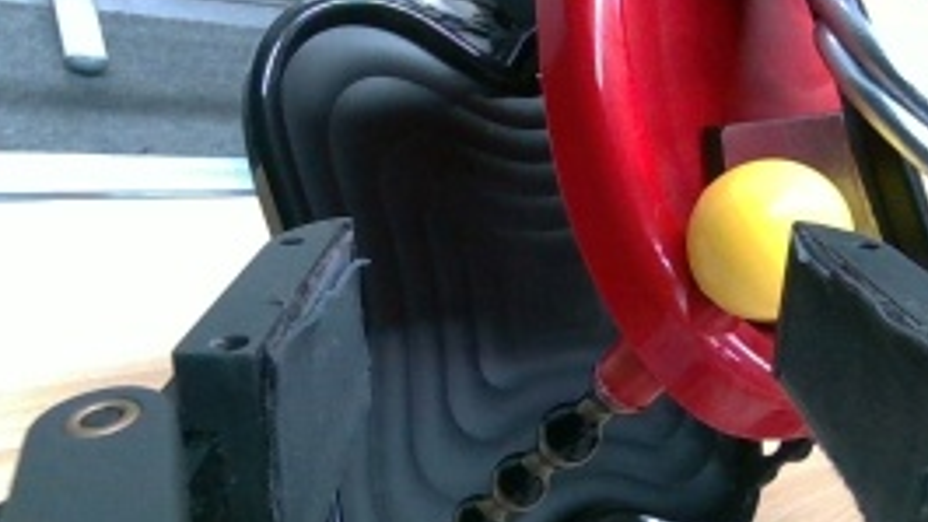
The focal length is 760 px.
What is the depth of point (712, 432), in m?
0.455
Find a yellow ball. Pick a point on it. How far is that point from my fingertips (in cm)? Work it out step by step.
Where the fingertips would meet: pixel (558, 254), depth: about 10.8 cm
Yellow ball: pixel (768, 194), depth: about 14.2 cm
Ahead = object depth - fingertip depth = 14.2 - 10.8 = 3.4 cm
Right of the fingertips: about 4.1 cm
Down from the fingertips: about -1.3 cm
Distance = sqrt(ahead^2 + right^2 + down^2) = sqrt(3.4^2 + 4.1^2 + (-1.3)^2) = 5.5 cm
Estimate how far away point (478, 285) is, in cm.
37.6
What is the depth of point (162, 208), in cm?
50.6
